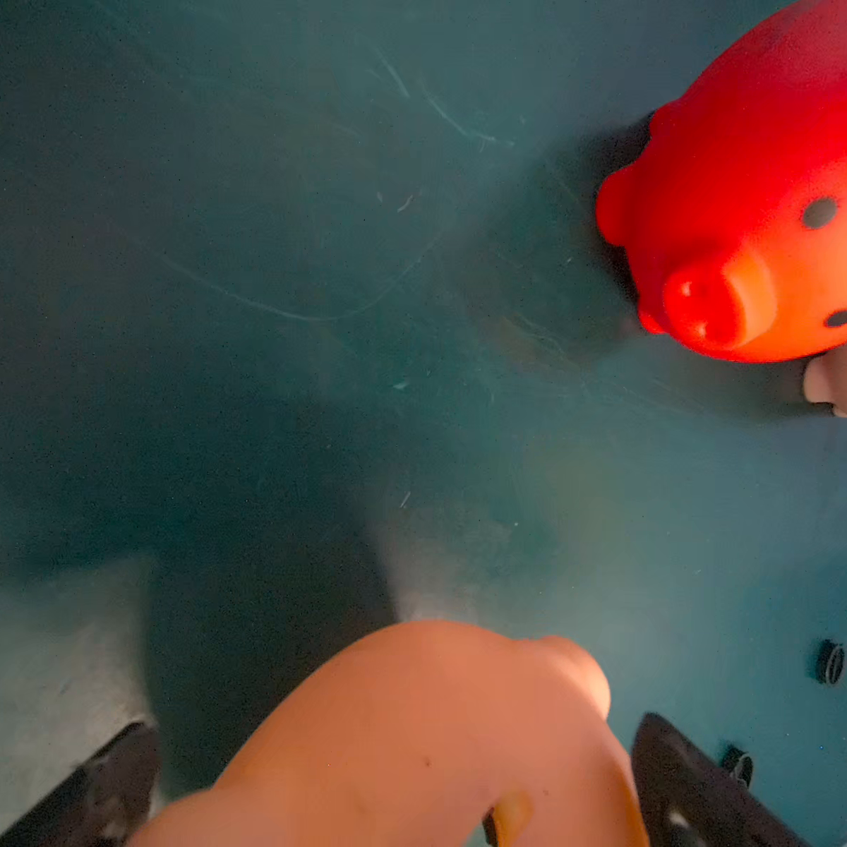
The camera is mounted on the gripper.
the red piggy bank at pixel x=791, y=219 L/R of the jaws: right
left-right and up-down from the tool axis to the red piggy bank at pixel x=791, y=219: right: 0.117 m, then up: 0.081 m
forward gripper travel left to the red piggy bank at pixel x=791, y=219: 0.090 m
